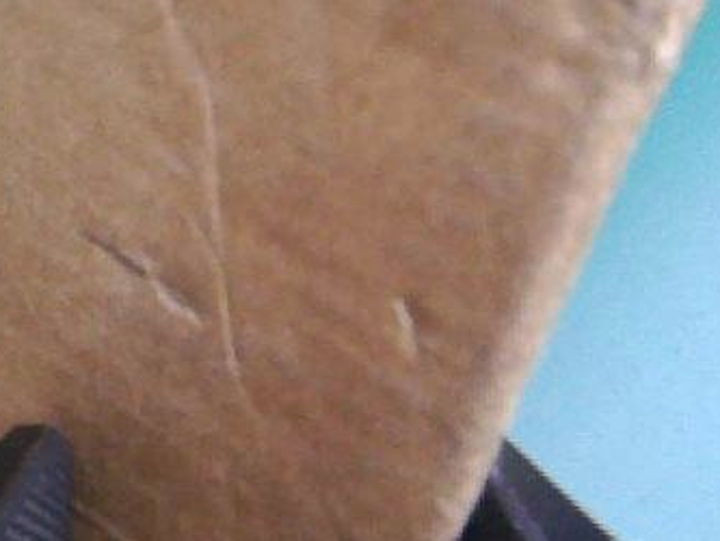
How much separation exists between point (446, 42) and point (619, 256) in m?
0.235

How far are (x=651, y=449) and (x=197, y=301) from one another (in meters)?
0.198

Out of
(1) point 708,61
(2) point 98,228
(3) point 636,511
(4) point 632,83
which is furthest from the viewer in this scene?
(1) point 708,61

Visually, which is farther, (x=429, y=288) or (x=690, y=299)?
(x=690, y=299)

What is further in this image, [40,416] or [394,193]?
[40,416]

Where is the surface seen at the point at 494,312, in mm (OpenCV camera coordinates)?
(11, 3, 92)

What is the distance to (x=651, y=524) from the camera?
0.873 ft

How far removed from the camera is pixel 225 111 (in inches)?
3.76

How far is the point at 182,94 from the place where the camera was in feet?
0.318

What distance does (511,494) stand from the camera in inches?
4.13

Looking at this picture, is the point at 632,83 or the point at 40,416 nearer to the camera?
the point at 632,83

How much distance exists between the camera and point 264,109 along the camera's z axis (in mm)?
94

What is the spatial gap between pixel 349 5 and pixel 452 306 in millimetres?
27

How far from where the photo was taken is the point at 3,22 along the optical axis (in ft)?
0.338

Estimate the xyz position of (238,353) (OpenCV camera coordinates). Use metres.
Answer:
(-0.012, 0.008, 0.105)

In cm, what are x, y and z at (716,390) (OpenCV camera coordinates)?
(9.1, 3.1, 29.0)

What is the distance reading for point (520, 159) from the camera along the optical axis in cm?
8.6

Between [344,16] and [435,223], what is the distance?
0.019m

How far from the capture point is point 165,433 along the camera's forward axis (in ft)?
0.371

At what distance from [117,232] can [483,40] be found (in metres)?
0.043

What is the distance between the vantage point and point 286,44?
9.1 cm

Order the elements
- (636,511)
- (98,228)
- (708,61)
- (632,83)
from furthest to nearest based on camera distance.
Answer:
(708,61)
(636,511)
(98,228)
(632,83)
